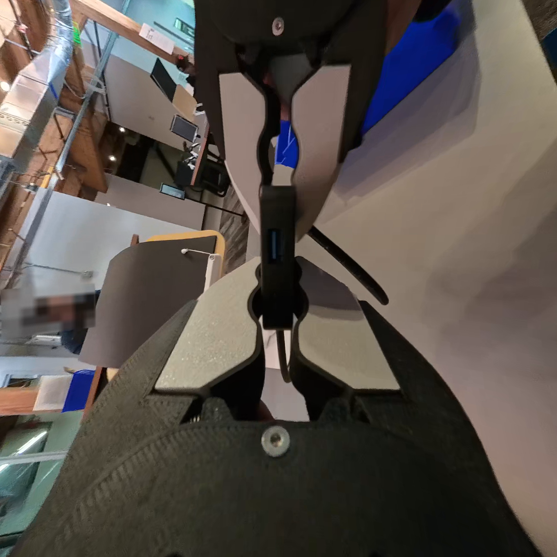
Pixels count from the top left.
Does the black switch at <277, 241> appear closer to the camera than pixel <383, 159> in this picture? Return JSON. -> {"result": true}
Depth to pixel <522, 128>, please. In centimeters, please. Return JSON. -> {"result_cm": 20.8}
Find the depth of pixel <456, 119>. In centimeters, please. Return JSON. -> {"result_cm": 26.2}
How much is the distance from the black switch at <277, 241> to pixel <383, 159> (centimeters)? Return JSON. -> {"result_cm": 34.7}
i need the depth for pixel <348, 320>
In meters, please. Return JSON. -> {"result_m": 0.084}
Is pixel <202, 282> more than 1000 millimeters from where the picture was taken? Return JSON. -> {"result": false}
